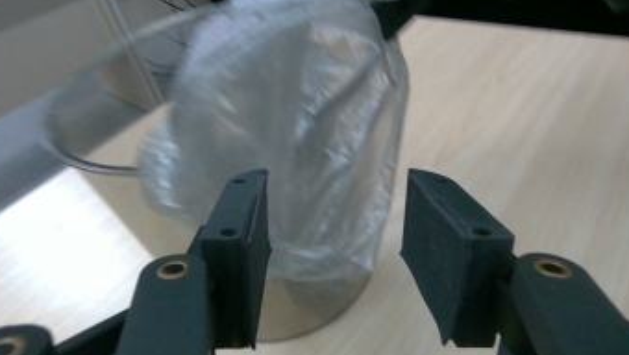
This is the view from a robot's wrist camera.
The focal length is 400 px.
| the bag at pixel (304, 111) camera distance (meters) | 0.167 |
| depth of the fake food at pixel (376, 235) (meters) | can't see any fake food |
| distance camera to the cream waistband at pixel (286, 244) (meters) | can't see any cream waistband |
